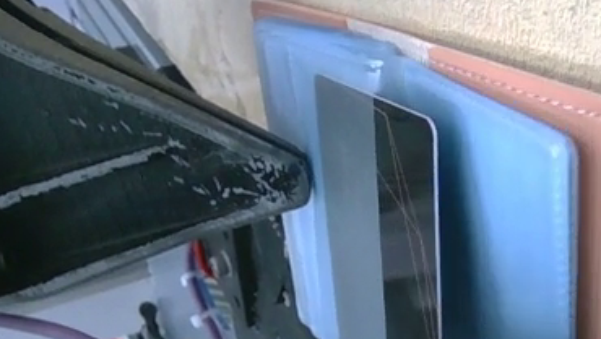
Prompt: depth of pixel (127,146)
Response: Around 18.1 centimetres.

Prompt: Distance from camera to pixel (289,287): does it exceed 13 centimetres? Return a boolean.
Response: True

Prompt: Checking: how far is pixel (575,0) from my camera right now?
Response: I'd say 10.1 centimetres.

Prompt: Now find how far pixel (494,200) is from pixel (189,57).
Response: Approximately 24.8 centimetres.

